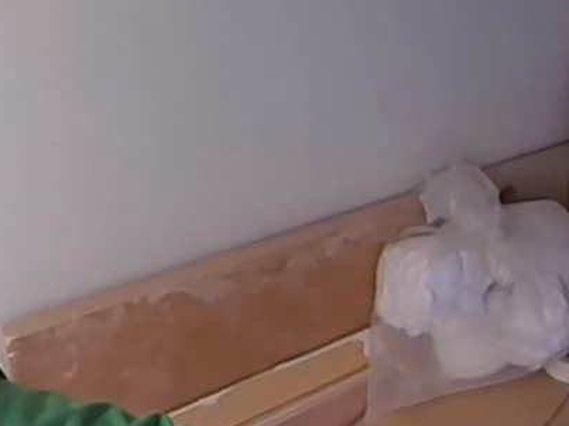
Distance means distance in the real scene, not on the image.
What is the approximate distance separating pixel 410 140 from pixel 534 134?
30.4 centimetres

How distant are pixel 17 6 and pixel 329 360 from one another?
2.908ft

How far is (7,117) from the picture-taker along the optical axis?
121.4cm

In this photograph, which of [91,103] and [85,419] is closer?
[85,419]

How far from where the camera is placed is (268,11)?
4.093ft

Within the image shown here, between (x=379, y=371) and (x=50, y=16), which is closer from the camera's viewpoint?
(x=50, y=16)

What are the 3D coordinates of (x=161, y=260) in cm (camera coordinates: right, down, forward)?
(-20.5, 7.9, 135.2)

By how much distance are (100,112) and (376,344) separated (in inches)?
30.06

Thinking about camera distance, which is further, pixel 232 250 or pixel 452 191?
pixel 452 191

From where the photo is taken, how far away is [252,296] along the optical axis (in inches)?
58.43

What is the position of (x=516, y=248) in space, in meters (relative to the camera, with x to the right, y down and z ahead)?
(0.451, 0.070, 1.568)

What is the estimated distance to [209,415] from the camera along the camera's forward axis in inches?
58.12

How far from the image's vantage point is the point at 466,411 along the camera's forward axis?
165.8cm

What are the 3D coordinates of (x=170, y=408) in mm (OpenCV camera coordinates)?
(-199, 341, 1411)

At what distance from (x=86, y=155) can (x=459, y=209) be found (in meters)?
0.729

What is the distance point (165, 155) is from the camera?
1.317m

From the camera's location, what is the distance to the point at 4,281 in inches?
48.72

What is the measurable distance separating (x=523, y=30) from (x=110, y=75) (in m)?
0.754

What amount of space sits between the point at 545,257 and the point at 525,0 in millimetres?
484

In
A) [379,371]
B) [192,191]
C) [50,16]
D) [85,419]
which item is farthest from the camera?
[379,371]

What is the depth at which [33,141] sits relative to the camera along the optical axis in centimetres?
123.5

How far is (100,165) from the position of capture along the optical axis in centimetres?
128.4

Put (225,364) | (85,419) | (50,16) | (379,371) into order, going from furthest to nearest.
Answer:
(379,371), (225,364), (50,16), (85,419)
